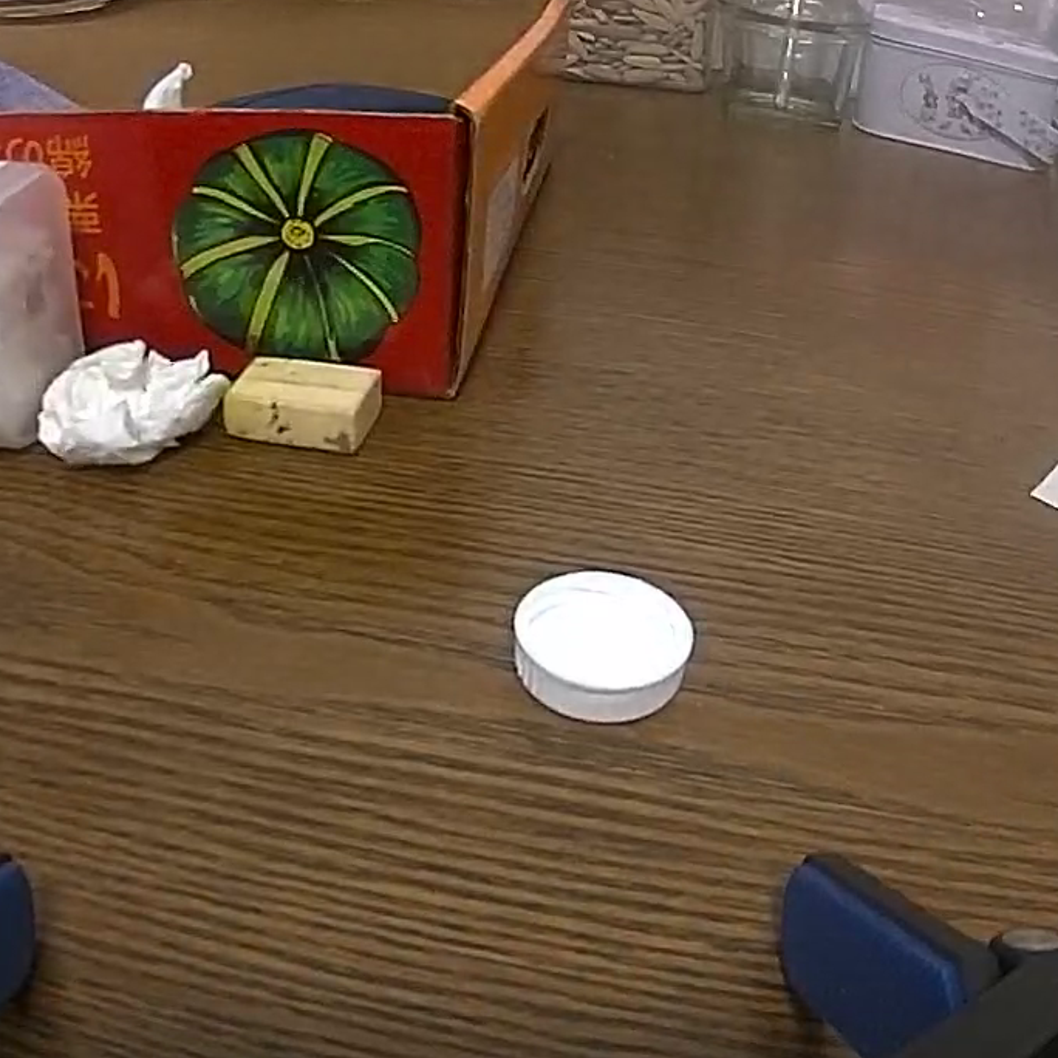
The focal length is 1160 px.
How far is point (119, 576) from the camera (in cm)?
22.3
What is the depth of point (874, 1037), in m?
0.107
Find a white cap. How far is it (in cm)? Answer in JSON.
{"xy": [605, 644], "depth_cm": 19.3}
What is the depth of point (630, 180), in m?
0.427
